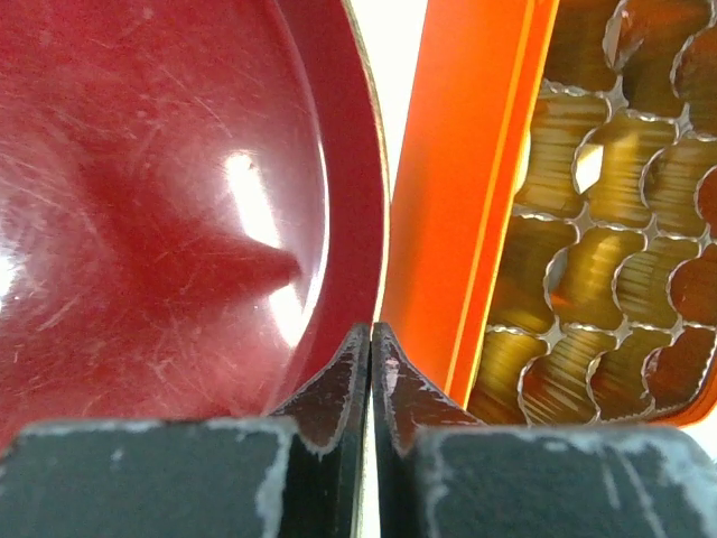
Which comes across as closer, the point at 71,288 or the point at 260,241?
the point at 71,288

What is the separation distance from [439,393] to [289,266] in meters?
0.090

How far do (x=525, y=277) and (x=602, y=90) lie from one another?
0.069 meters

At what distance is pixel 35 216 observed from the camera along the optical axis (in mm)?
132

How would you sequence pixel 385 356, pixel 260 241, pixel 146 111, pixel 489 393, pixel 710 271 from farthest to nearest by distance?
1. pixel 710 271
2. pixel 489 393
3. pixel 260 241
4. pixel 146 111
5. pixel 385 356

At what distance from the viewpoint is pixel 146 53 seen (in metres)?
0.133

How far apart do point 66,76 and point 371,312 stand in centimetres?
10.8

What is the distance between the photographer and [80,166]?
133 millimetres

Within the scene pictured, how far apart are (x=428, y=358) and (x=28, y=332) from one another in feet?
0.388

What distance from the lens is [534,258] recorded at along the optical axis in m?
0.176

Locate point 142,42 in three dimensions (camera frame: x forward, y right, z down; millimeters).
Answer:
(132, -58, -61)

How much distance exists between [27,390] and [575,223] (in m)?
0.182

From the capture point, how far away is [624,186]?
19.6 centimetres

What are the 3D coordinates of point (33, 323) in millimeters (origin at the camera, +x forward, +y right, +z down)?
(138, -91, 15)

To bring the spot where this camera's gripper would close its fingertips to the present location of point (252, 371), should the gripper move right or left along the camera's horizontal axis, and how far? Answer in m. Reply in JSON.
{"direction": "left", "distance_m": 0.041}

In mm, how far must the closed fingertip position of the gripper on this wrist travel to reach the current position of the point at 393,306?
32

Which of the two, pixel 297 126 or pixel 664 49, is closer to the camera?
pixel 297 126

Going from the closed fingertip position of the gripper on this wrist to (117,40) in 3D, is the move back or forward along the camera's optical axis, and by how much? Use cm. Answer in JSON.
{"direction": "back", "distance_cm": 2.0}

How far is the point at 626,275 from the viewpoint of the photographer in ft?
0.741

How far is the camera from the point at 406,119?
179mm

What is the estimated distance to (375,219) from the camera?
0.156 metres

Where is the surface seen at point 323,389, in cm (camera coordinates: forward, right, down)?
(9.3, -0.7, 2.3)

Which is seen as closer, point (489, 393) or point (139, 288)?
point (139, 288)

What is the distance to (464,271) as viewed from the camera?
5.72 inches

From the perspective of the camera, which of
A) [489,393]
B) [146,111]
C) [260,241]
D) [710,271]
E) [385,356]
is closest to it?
[385,356]

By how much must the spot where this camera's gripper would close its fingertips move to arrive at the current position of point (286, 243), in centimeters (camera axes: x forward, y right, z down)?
(1.7, -2.8, -2.8)

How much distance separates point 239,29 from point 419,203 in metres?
0.077
